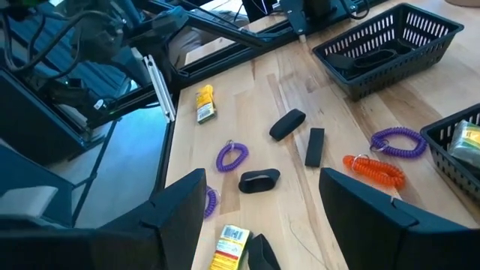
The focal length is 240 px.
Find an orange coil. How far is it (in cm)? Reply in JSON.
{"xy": [377, 169], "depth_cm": 27.4}
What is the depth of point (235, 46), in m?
0.577
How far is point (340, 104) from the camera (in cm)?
36.5
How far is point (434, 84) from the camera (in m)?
0.322
